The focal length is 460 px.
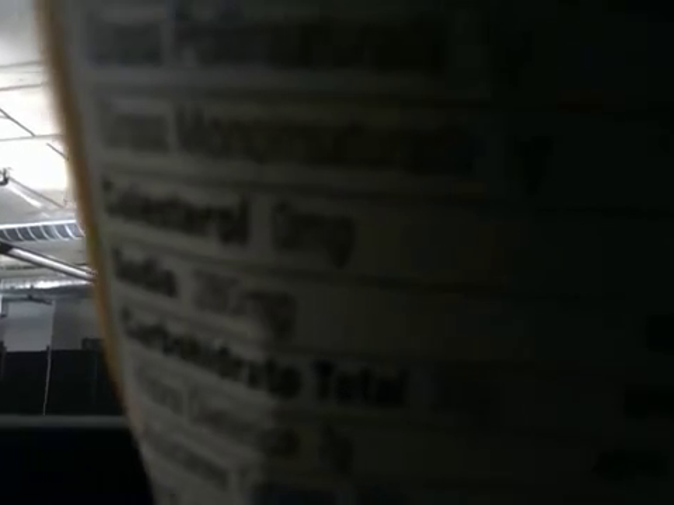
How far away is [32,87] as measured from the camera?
2752 mm

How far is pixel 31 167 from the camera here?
11.515ft

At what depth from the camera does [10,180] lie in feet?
11.78

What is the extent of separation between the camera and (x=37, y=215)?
3.89 meters

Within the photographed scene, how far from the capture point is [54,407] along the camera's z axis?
167.61 inches

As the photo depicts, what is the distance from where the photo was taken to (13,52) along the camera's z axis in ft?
8.23

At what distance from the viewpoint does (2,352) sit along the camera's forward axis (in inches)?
175.22

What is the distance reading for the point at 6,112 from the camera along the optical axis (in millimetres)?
2874

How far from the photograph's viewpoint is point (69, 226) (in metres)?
3.98
